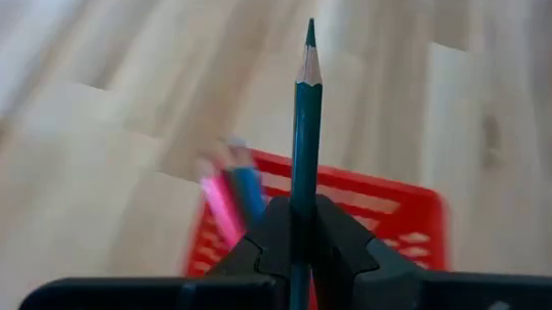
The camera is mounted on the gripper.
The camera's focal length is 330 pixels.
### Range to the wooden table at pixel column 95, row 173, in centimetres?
Approximately 20.2 centimetres.

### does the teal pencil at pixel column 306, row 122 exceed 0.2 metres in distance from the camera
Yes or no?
No.

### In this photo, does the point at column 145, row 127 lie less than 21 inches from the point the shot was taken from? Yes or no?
Yes.

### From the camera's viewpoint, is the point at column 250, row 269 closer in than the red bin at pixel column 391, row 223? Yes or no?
Yes.

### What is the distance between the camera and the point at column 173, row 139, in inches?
Approximately 8.6 inches.

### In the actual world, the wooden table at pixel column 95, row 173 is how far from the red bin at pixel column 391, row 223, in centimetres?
Approximately 18.4 centimetres.

